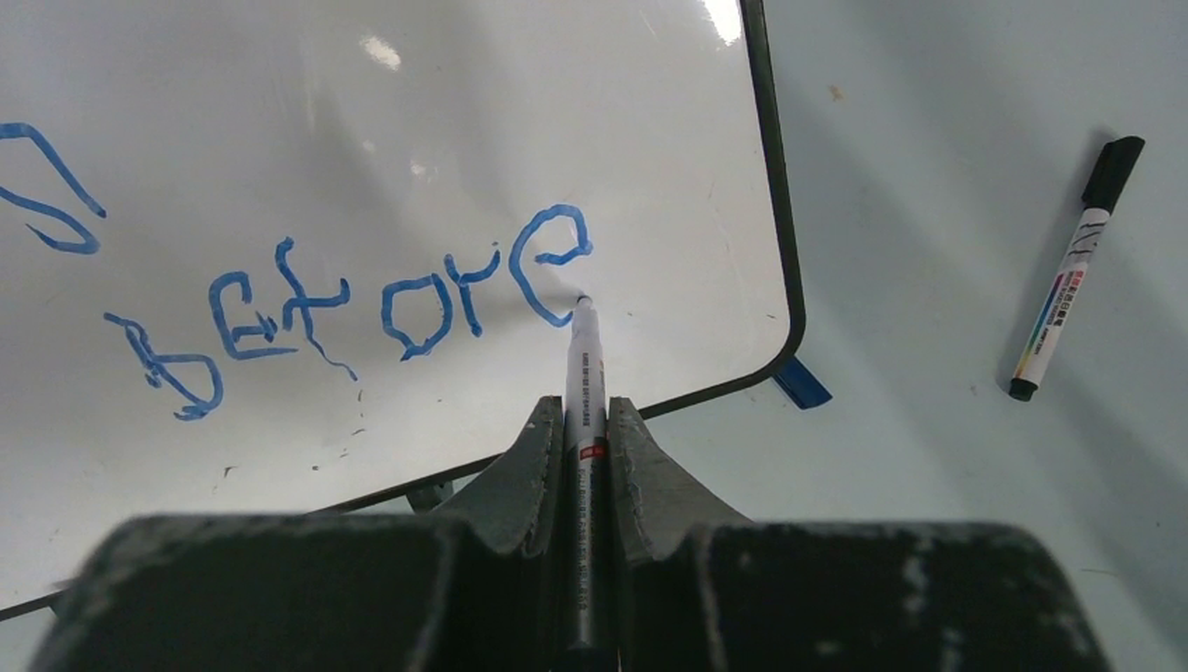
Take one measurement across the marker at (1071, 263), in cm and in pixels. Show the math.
True size ≈ 13.9 cm
Opposite edges: (1013, 396), (1127, 137)
Size in the image = √((1127 − 1013)² + (396 − 137)²) = 283 px
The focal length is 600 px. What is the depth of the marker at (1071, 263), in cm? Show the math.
Depth = focal length × true size / size in the image = 600 × 13.9 / 283 = 29.5 cm
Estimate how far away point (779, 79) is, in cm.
31.0
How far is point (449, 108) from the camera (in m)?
0.175
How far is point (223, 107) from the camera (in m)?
0.165
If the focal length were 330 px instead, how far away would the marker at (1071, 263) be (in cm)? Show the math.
Depth = focal length × true size / size in the image = 330 × 13.9 / 283 = 16.2 cm
